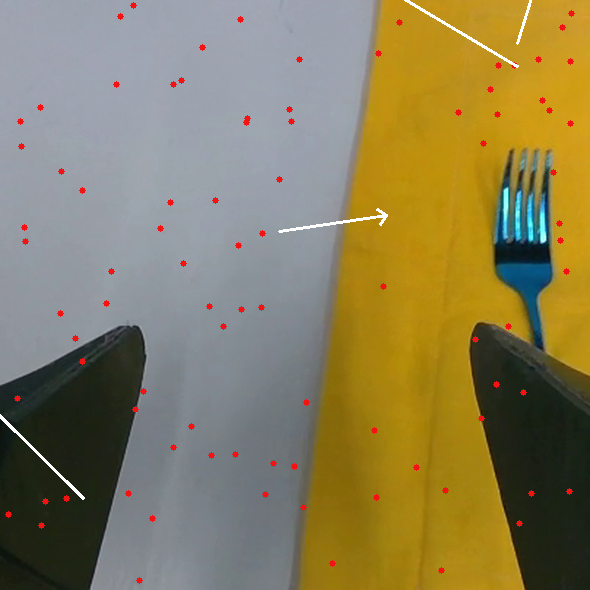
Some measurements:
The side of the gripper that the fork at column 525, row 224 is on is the right.
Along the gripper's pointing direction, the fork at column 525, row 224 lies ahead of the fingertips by 8.8 centimeters.
